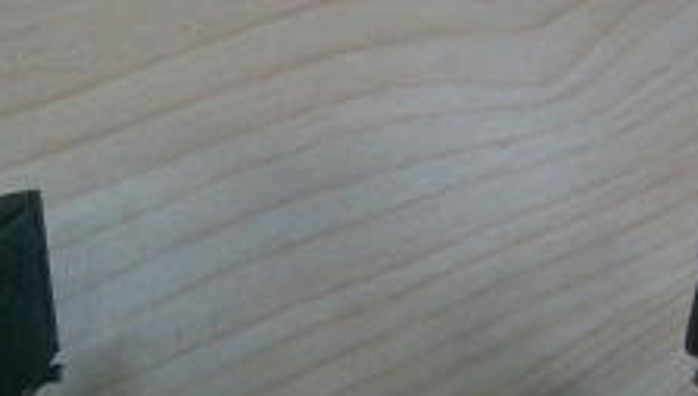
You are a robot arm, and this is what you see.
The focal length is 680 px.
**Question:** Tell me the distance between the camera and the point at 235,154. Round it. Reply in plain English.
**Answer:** Close to 0.13 m.

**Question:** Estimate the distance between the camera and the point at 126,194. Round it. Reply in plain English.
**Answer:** 0.12 m.

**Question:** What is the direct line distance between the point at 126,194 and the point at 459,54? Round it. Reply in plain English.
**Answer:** Estimated: 0.08 m.

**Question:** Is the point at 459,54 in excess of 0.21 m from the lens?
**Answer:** No

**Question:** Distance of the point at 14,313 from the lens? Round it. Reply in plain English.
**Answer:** I'd say 0.08 m.

